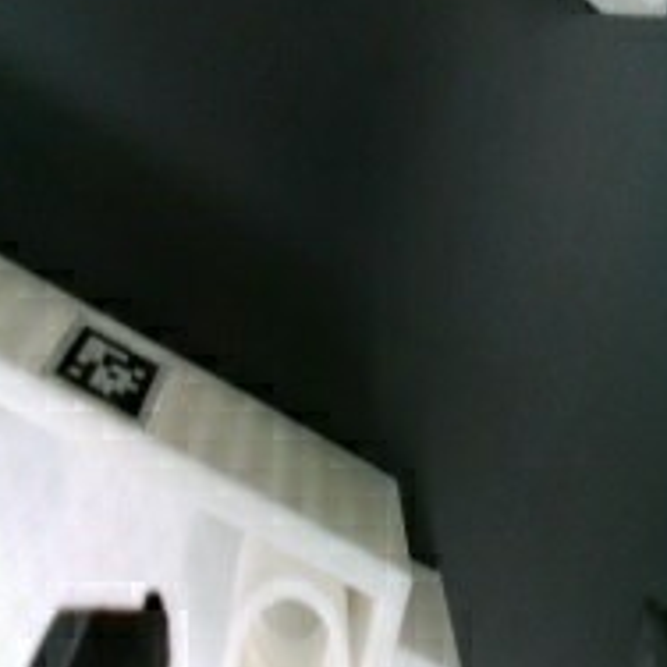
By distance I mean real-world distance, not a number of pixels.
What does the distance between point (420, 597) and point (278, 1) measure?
0.344ft

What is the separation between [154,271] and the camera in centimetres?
15.9

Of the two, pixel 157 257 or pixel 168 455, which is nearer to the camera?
pixel 168 455

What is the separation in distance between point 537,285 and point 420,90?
0.158 ft

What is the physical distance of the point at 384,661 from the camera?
0.15m

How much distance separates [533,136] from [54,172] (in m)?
0.13

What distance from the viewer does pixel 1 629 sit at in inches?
6.95

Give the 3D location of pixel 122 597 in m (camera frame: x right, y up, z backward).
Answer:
(-0.065, -0.046, -0.176)

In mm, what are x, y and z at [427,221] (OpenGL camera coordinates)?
(27, 18, -158)

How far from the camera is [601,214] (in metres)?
0.16

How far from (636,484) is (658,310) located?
0.108 ft

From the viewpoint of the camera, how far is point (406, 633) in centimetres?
16.0

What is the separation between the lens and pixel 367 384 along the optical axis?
16.7 centimetres

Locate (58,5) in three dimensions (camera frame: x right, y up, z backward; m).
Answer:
(-0.069, 0.046, -0.146)

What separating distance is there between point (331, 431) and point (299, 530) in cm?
3.2

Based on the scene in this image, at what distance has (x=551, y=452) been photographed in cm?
17.3

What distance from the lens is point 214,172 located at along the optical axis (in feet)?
0.51

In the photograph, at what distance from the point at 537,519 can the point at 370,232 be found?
0.08 m

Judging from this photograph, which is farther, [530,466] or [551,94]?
[530,466]

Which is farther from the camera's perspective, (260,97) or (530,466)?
(530,466)

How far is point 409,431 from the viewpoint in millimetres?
170
